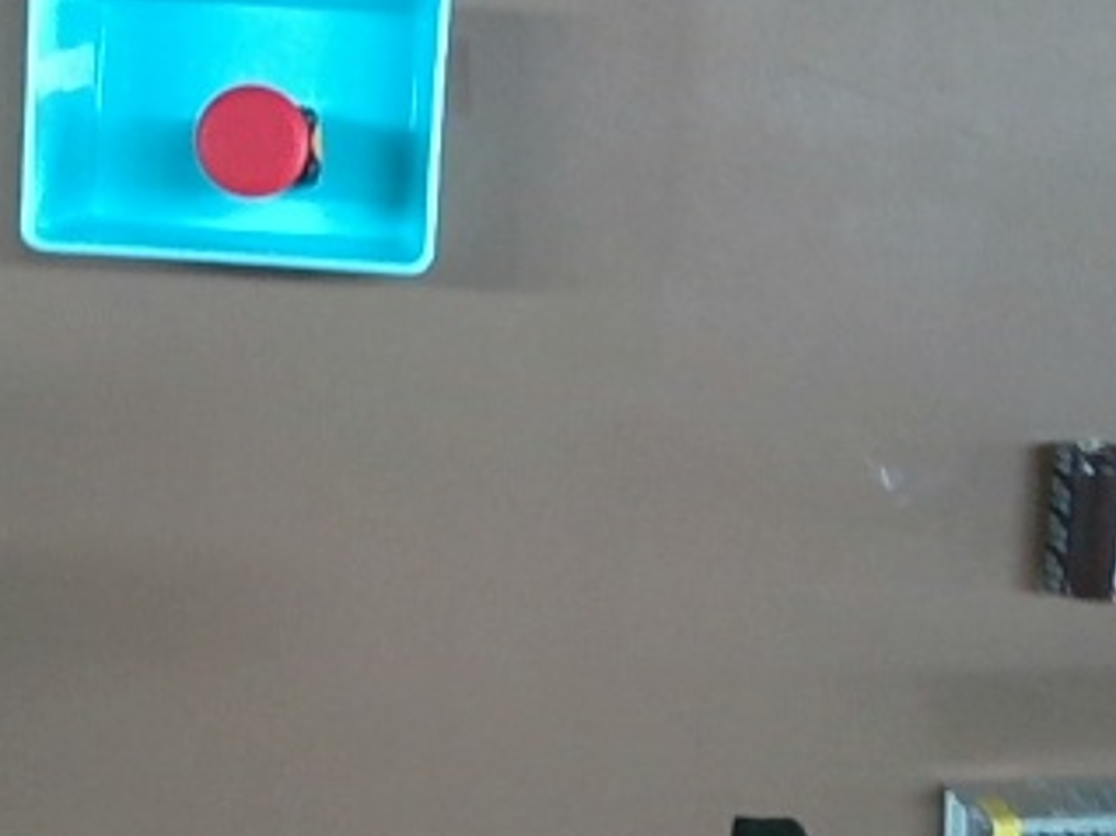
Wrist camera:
Which way should the gripper drift, left or right, to bump into the cyan box at (82, 85)?
Left.
Would turning the camera to the right make the cyan box at (82, 85) drift toward the edge of the frame?
Yes.
